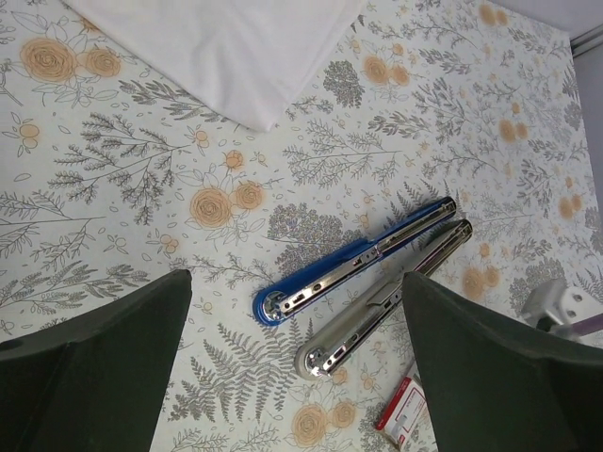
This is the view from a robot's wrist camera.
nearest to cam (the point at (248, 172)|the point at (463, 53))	the point at (248, 172)
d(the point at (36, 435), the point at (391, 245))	37.6 cm
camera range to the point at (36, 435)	6.6 cm
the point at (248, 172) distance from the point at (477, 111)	39.2 cm
